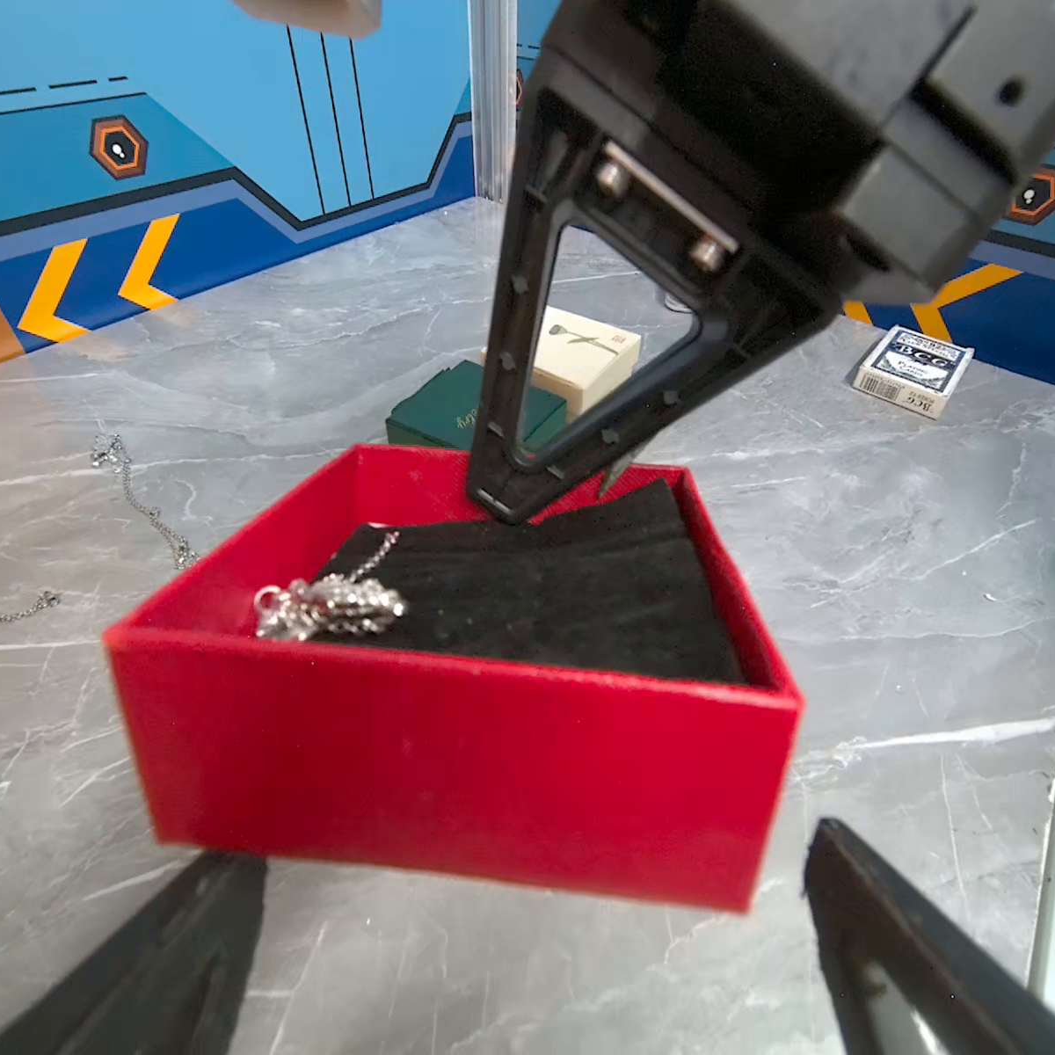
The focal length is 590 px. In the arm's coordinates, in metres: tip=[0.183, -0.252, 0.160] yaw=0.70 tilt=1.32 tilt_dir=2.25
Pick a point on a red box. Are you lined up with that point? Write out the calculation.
Red box: pixel (566, 778)
Going straight down, the gripper lands at: (540, 851)
Gap right in the picture ≈ 0.001 m
Gap up in the picture ≈ -0.005 m (measured parallel to the ground, though from here the point appears above the landing spot)
Picture right, in the arm's axes = (cos(yaw), sin(yaw)) = (cos(0.70), sin(0.70)) = (0.765, 0.644)
Picture up, in the arm's axes = (-sin(yaw), cos(yaw)) = (-0.644, 0.765)
Move = gap right × picture right + gap up × picture up = 0.001 × (0.765, 0.644) + (-0.005) × (-0.644, 0.765) = (0.004, -0.003) m
Target = tip + move = (0.183, -0.252) + (0.004, -0.003) = (0.187, -0.255) m
Distance to move = √(0.004² + (-0.003)²) = 0.005 m
Lined up (within 0.02 m)? 0.005 < 0.02, so yes
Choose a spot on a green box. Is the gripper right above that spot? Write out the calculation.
Green box: pixel (431, 419)
Going straight down, the gripper lands at: (540, 851)
Gap right in the picture ≈ -0.062 m
Gap up in the picture ≈ 0.279 m
Picture right, in the arm's axes = (cos(yaw), sin(yaw)) = (cos(0.70), sin(0.70)) = (0.765, 0.644)
Picture up, in the arm's axes = (-sin(yaw), cos(yaw)) = (-0.644, 0.765)
Move = gap right × picture right + gap up × picture up = -0.062 × (0.765, 0.644) + 0.279 × (-0.644, 0.765) = (-0.227, 0.174) m
Target = tip + move = (0.183, -0.252) + (-0.227, 0.174) = (-0.044, -0.078) m
Distance to move = √((-0.227)² + 0.174²) = 0.286 m
Lined up (within 0.02 m)? 0.286 ≥ 0.02, so no
